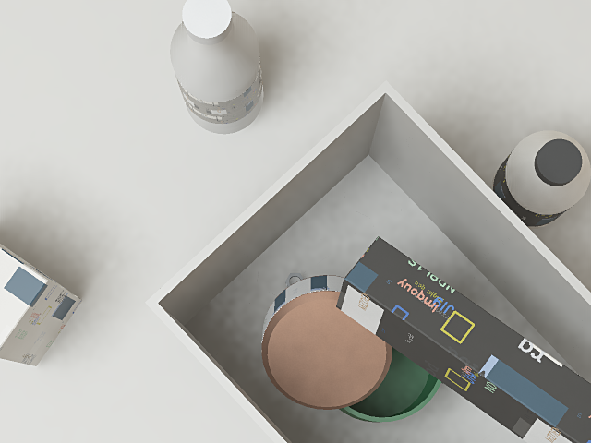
How far from the camera would you say the spot at pixel (x=211, y=322) is?
Answer: 1128 mm
Please determine whether the can at (x=320, y=347) is closer to the camera than the spot at pixel (x=376, y=77). Answer yes or no.
Answer: yes
Tell me the distance from the viewpoint to the bottle at (x=543, y=177).
Answer: 1014 mm
does the spot at pixel (x=185, y=102) exceed 3000 mm in distance from the camera
Answer yes or no.
Answer: no
